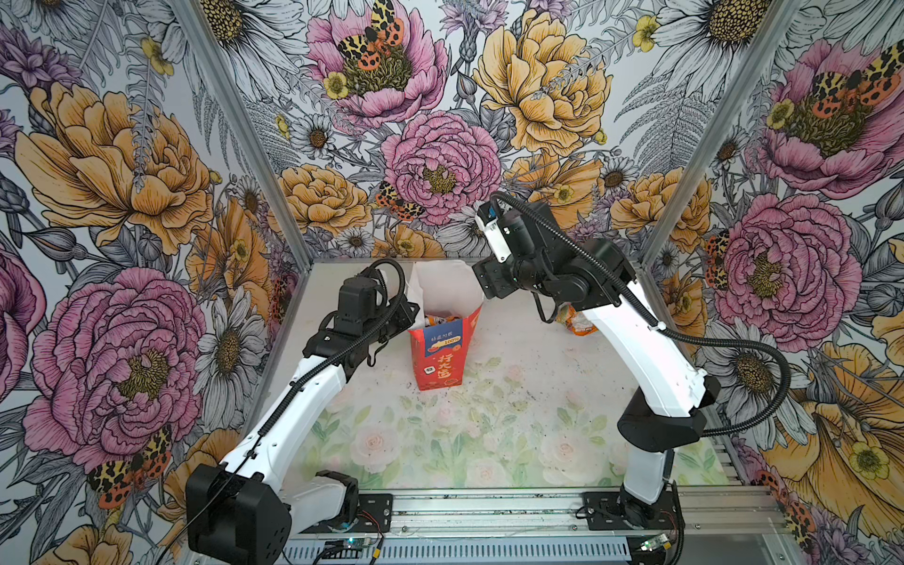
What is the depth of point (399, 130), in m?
0.934
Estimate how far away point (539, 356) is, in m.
1.007
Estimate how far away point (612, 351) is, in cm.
101.0
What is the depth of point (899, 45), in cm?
55.3
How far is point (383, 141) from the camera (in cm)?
95.3
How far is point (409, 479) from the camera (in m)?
0.803
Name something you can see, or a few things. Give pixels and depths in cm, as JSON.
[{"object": "aluminium front rail", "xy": [547, 510], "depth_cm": 77.0}, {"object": "small circuit board", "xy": [649, 545], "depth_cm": 72.5}]
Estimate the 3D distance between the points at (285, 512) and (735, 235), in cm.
107.0
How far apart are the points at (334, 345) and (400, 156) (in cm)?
63.2
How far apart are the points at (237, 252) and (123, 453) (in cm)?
47.8
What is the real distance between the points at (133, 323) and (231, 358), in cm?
27.8
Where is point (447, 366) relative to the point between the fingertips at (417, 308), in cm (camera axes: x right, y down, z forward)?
6.4, 14.1, 5.4
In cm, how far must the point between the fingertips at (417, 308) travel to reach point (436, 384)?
22.2
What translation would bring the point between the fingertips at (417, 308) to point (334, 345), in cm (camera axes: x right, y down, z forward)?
-9.8, 4.7, -24.5
